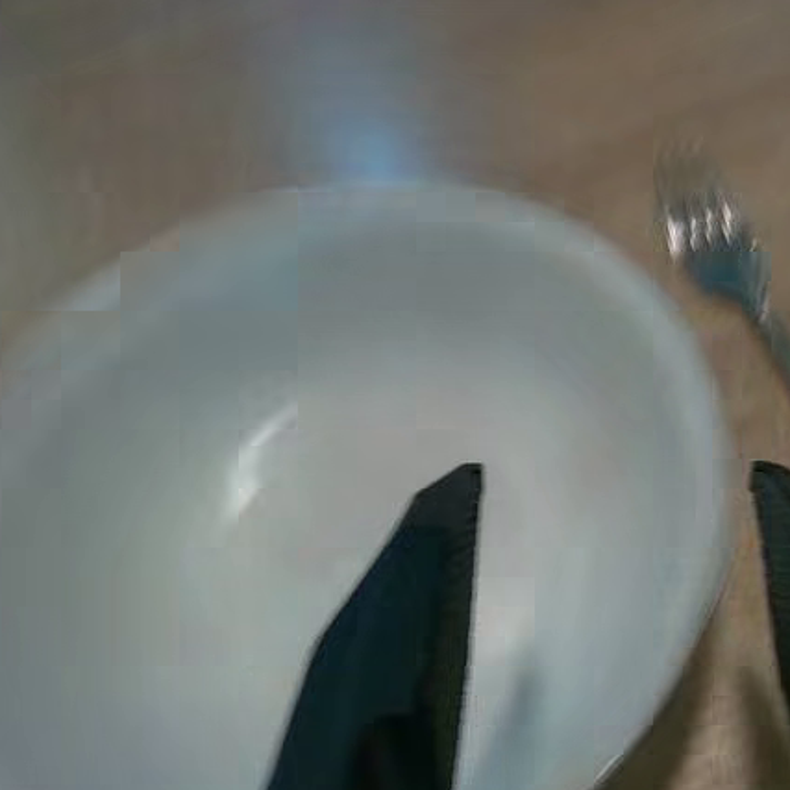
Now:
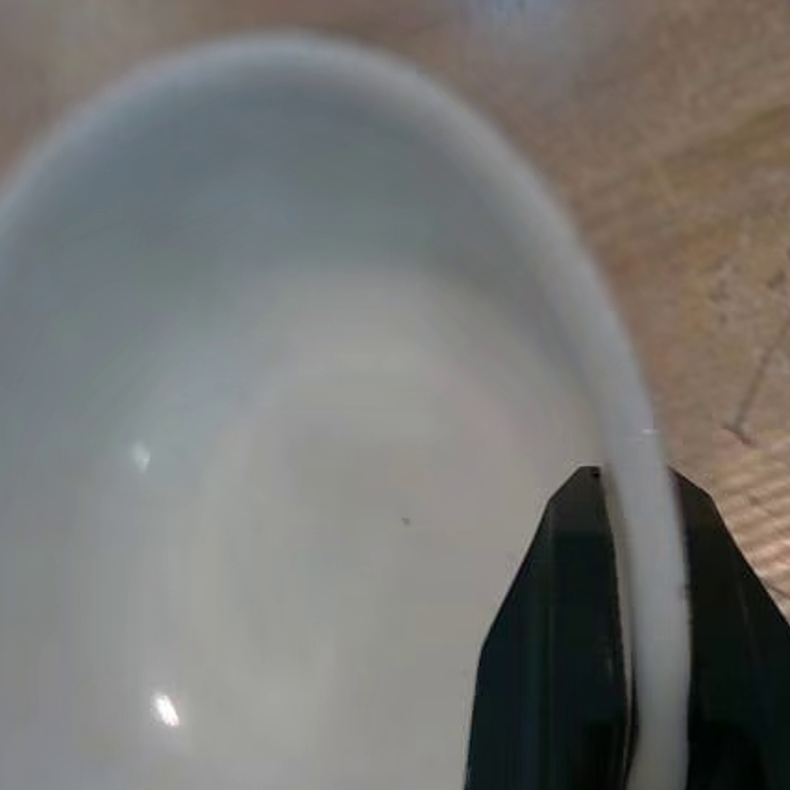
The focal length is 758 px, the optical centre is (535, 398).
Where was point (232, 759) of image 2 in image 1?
out of view
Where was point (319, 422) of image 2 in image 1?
hidden
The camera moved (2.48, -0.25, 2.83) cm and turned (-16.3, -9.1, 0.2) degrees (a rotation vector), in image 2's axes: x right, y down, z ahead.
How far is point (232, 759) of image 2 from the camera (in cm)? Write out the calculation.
In image 1: out of view, so can't triangulate
Depth by eye ≈ 12.8 cm
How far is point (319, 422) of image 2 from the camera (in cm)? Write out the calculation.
In image 1: hidden, so can't triangulate
Depth by eye ≈ 13.2 cm
